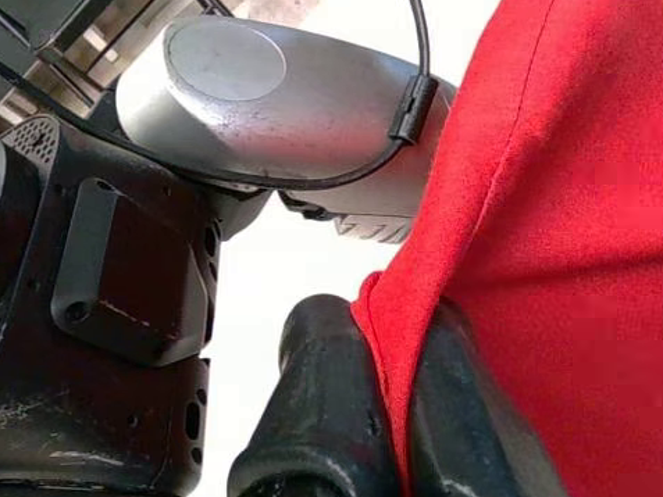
pixel (228, 61) depth from viewpoint - 25 cm
foreground pick, pixel (13, 464) vs pixel (159, 150) - pixel (13, 464)
depth reading for pixel (499, 393) - 7 cm
